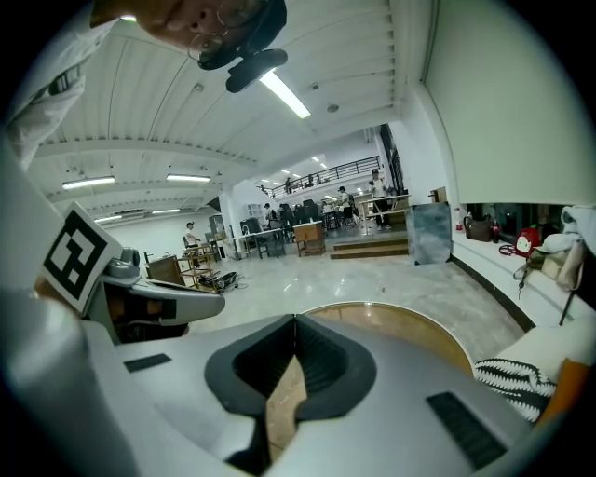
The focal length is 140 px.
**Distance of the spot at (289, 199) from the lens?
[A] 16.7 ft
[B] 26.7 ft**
[A]

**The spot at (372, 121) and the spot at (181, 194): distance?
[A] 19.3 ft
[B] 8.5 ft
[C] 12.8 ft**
[A]

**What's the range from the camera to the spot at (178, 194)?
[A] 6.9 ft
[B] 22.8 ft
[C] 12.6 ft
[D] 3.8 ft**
[C]

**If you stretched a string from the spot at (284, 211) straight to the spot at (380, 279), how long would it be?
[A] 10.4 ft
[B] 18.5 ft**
[A]

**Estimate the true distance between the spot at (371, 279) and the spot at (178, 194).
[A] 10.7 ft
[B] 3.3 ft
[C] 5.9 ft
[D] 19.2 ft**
[D]

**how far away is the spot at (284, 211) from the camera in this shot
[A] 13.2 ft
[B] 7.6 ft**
[A]

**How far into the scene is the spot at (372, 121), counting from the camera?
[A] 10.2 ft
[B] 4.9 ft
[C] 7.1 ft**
[C]

